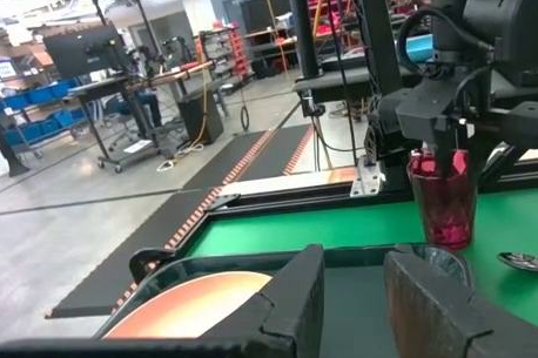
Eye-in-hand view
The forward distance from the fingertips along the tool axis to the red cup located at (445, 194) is 32.2 cm.
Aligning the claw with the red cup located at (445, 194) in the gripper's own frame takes 13.7 cm right and 9.7 cm down.
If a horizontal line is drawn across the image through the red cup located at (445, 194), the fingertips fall below it.
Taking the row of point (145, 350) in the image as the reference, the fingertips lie above it.
